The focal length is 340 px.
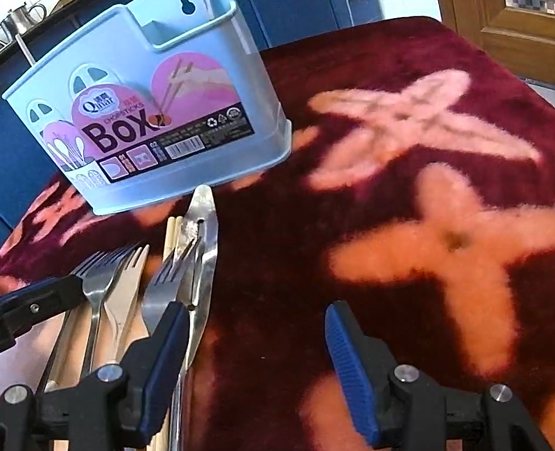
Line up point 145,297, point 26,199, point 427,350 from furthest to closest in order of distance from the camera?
point 26,199 → point 145,297 → point 427,350

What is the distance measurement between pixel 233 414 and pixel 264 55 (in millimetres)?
413

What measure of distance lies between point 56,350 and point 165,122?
0.16 metres

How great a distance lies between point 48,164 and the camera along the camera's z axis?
1.896 feet

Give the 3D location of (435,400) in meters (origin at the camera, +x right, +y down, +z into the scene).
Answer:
(0.038, 0.042, 0.066)

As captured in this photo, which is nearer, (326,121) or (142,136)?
(142,136)

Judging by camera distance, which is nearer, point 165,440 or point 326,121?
point 165,440

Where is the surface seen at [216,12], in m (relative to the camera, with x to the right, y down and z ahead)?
(-0.040, -0.146, 0.194)

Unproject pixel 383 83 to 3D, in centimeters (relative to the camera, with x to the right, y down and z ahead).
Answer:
(8.9, -11.7, 25.1)

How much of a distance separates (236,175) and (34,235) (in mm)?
249

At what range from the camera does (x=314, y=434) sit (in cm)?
9.7

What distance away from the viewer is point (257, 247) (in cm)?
16.8

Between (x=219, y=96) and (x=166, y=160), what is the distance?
0.06m

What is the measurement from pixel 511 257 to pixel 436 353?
2.00 inches

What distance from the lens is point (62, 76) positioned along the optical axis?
0.561 feet

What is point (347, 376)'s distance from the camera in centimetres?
8.7

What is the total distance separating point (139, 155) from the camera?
8.63 inches

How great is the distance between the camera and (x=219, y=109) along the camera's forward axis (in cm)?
19.7

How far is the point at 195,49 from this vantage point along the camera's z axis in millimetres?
167

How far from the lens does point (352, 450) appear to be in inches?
3.50

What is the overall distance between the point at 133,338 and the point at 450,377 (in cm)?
14.2

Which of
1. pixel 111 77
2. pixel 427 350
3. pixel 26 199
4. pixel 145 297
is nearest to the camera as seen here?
pixel 427 350

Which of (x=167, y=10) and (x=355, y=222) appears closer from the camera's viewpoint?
(x=355, y=222)
